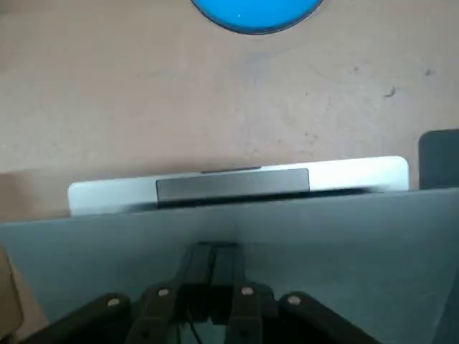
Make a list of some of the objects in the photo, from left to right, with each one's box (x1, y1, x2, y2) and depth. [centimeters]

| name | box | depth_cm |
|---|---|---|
| brown cardboard object | [0, 246, 47, 339] | 27.9 |
| silver laptop | [67, 156, 410, 216] | 24.2 |
| blue round lid | [192, 0, 322, 34] | 23.3 |

